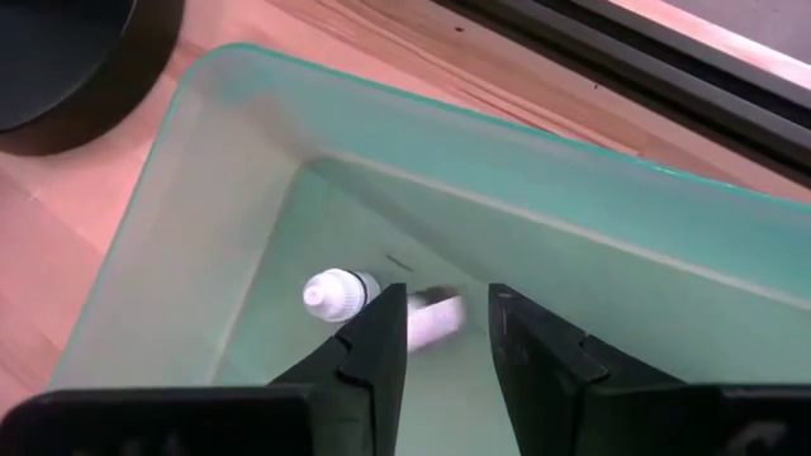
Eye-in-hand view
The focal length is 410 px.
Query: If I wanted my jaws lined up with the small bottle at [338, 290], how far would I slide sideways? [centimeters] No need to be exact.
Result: 3 centimeters to the left
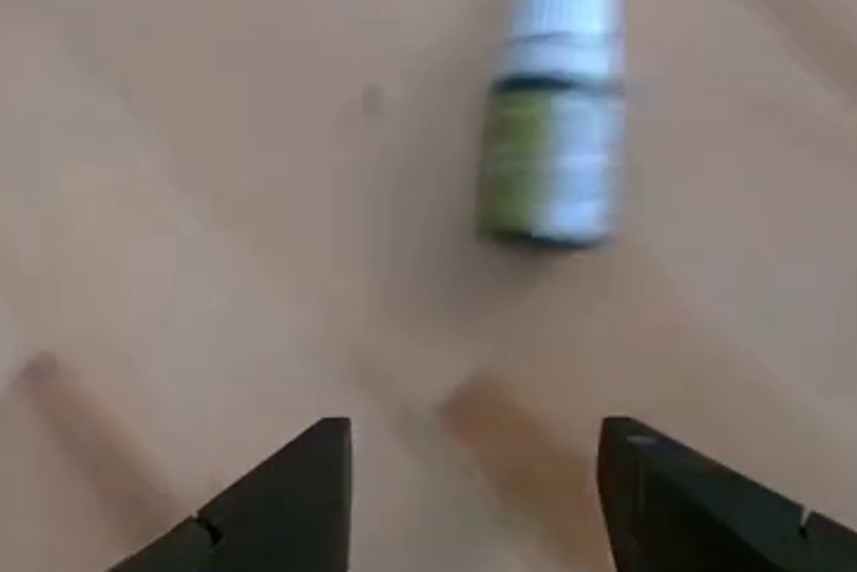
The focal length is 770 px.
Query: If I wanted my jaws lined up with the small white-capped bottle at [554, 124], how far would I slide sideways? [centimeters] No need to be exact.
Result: 1 centimeter to the right
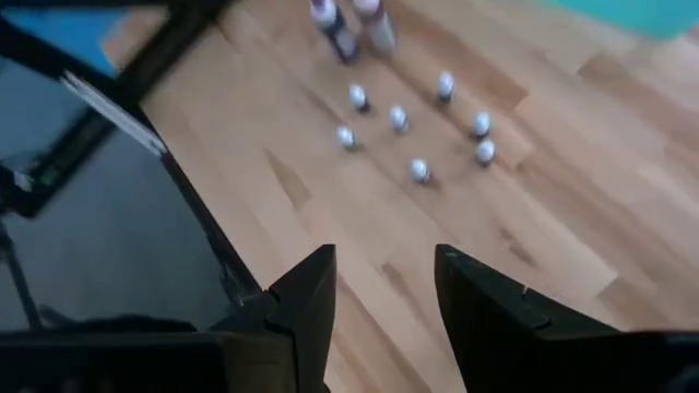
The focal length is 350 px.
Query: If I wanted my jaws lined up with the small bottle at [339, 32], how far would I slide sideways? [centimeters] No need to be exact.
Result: 3 centimeters to the left
